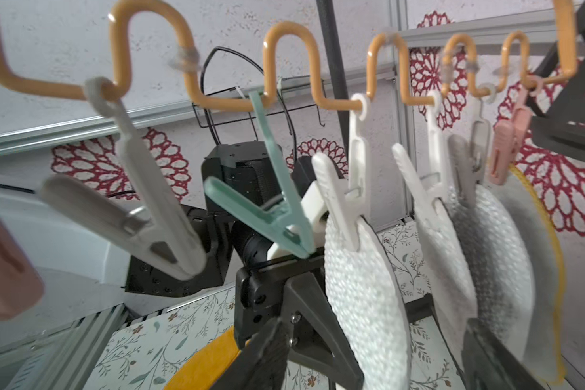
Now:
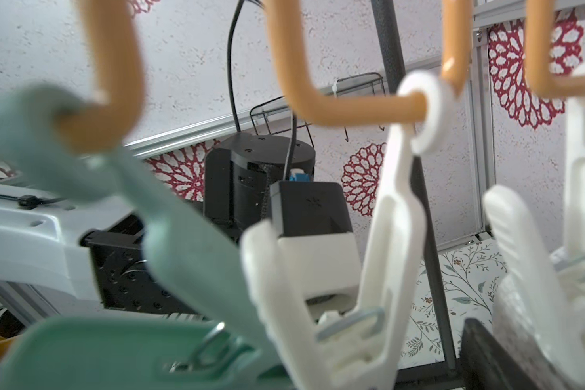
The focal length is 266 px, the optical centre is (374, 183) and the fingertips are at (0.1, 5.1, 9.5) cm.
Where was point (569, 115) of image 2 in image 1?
[428, 115]
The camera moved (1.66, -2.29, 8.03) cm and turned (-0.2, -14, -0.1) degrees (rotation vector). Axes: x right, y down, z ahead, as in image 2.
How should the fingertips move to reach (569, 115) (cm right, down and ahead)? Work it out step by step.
Match in image 1: (428, 115)
Lens distortion: small
Without the rotation = (428, 115) rotated by (0.2, 14, 0.1) degrees = (501, 108)
Disparity in x = 501 - 569 = -68 px
Pixels from centre = 501 - 374 = 127 px
Depth = (focal length · move right - pixels from centre · move ahead) / disparity = (266 · 1.66 - 127 · 8.03) / (-68) = (441.56 - 1019.81) / (-68) = -578.25 / (-68) = 8.5 cm
Right of the camera ≈ 6.3 cm
Down from the camera ≈ -2.0 cm
From the fingertips = (right, down, depth) - fingertips = (6.3, -2.0, 8.5) - (0.1, 5.1, 9.5) = (6.2, -7.1, -1.0) cm
If I closed now, would that point be between the fingertips? no
